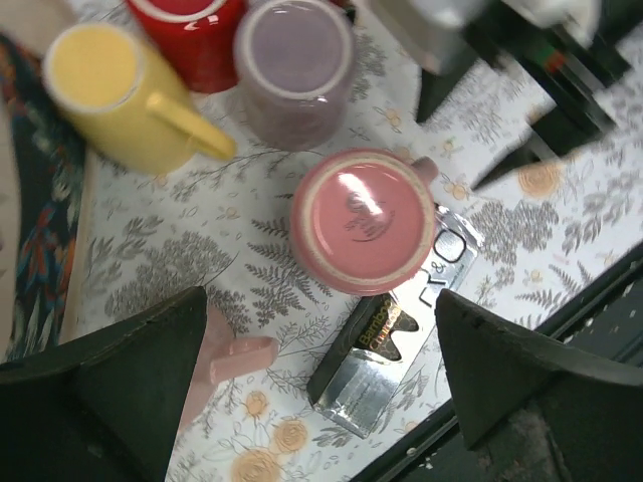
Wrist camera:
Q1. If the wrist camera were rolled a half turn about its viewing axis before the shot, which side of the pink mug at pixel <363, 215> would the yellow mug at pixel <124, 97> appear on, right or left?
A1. right

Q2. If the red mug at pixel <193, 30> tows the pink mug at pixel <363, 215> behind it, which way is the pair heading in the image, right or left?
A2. left

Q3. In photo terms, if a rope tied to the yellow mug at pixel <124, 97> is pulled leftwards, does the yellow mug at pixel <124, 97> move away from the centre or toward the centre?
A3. away from the centre

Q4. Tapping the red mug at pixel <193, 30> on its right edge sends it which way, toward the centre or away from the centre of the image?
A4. away from the centre

